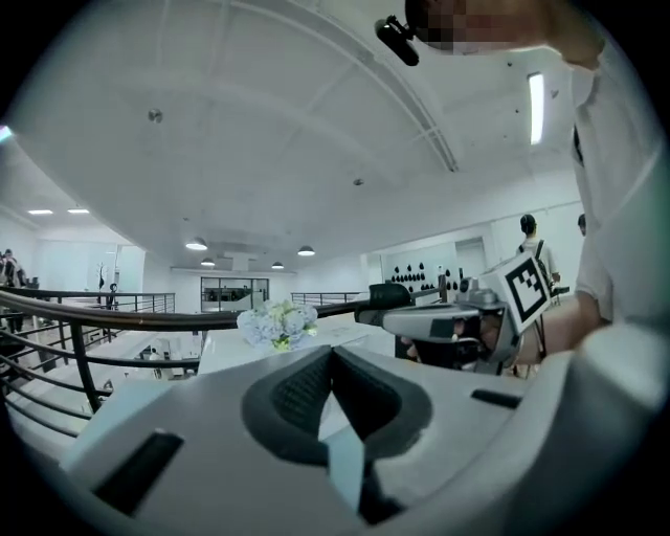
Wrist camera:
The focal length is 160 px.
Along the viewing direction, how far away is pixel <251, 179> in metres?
Around 2.94 m.
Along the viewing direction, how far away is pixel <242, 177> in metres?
Around 2.82 m.
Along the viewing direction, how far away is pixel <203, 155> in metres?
Around 2.03 m.
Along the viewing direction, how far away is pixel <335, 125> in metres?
Around 2.03 m.
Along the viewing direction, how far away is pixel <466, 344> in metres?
Around 0.14 m.
